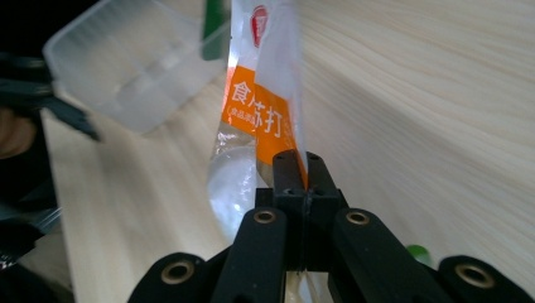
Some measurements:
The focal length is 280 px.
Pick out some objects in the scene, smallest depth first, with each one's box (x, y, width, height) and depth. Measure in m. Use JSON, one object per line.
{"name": "green object", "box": [202, 0, 24, 61], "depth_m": 0.282}
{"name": "clear plastic container", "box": [44, 0, 186, 133], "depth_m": 0.384}

